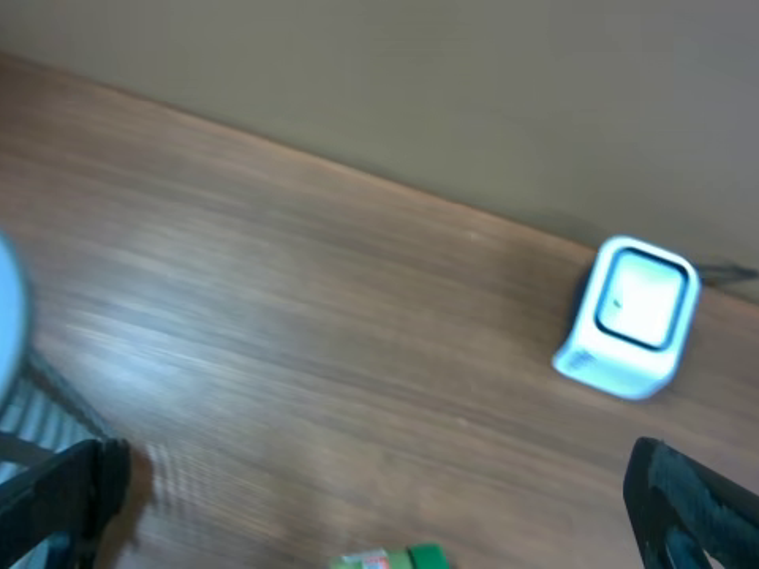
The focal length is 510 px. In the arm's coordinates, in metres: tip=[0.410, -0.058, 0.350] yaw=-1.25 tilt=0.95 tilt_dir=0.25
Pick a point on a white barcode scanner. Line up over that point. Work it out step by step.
White barcode scanner: pixel (620, 350)
Spot straight below the gripper: (325, 536)
Error right in the picture: about 0.247 m
Error up in the picture: about 0.145 m
Picture right, in the arm's axes = (cos(yaw), sin(yaw)) = (cos(-1.25), sin(-1.25)) = (0.315, -0.949)
Picture up, in the arm's axes = (-sin(yaw), cos(yaw)) = (0.949, 0.315)
Move = error right * picture right + error up * picture up = 0.247 * (0.315, -0.949) + 0.145 * (0.949, 0.315) = (0.215, -0.189) m
Target = tip + move = (0.410, -0.058) + (0.215, -0.189) = (0.625, -0.247) m
Length of the move = sqrt(0.215^2 + (-0.189)^2) = 0.286 m
Lined up already (within 0.02 m)? 0.286 >= 0.02, so no
